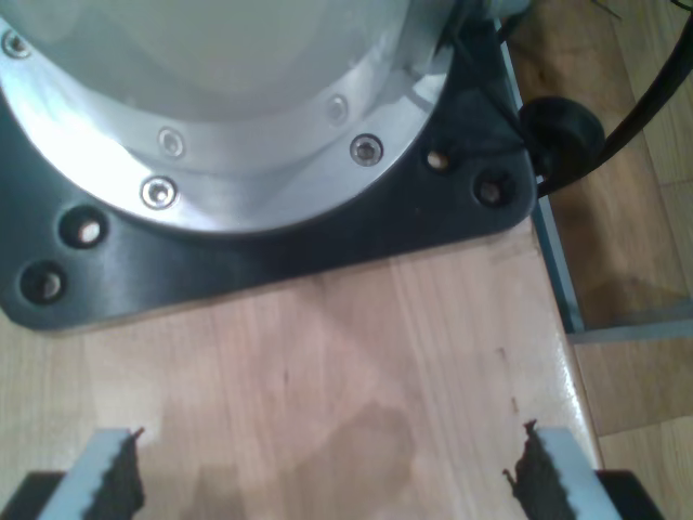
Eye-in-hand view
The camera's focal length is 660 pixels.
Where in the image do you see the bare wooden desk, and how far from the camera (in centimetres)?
(357, 359), 18.1 cm
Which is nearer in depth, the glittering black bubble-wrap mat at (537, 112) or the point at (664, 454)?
I don't see any glittering black bubble-wrap mat in this image.
